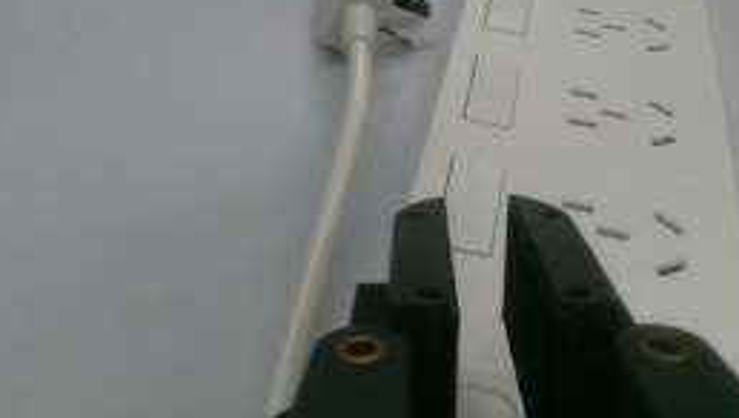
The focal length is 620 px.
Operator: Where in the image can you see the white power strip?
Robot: (608, 87)
